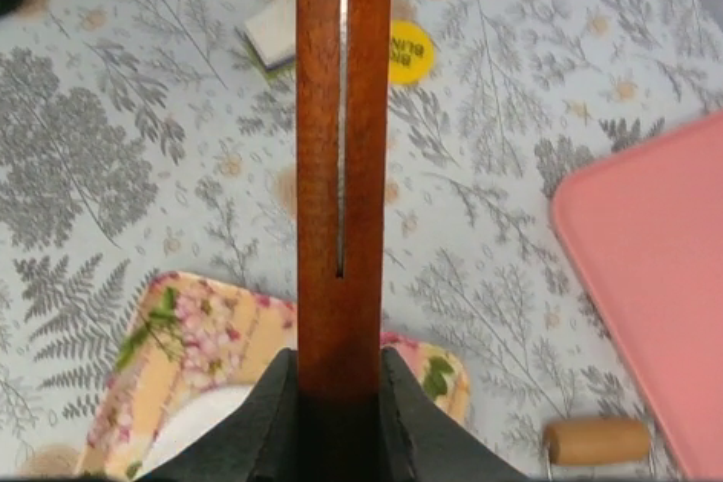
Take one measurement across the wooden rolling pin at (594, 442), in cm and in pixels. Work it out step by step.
True size ≈ 6.7 cm
Opposite edges: (544, 442), (650, 442)
Size in pixels = 650 - 544 = 106 px
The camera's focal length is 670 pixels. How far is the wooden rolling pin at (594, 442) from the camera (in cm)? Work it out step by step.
Distance = focal length * true size / size in pixels = 670 * 6.7 / 106 = 42.3 cm
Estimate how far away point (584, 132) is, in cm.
49.0
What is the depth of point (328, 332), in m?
0.108
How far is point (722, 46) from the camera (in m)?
0.525
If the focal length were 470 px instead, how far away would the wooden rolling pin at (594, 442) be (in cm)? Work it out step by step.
Distance = focal length * true size / size in pixels = 470 * 6.7 / 106 = 29.7 cm
